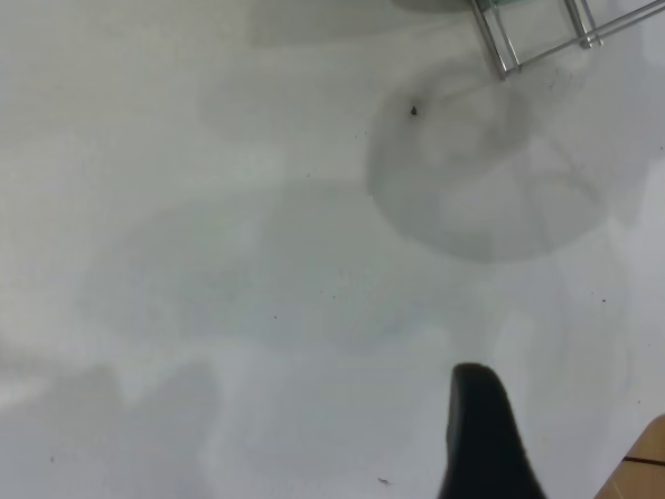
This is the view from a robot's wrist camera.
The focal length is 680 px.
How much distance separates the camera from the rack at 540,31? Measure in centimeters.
The camera is 38.7 centimeters from the rack at 540,31.
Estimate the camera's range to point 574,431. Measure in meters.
Around 0.370 meters.
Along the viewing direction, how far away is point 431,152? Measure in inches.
About 13.3 inches.
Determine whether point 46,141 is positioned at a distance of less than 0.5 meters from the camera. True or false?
True
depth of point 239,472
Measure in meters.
About 0.271 meters.
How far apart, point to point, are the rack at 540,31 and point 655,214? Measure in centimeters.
~13.9 centimeters
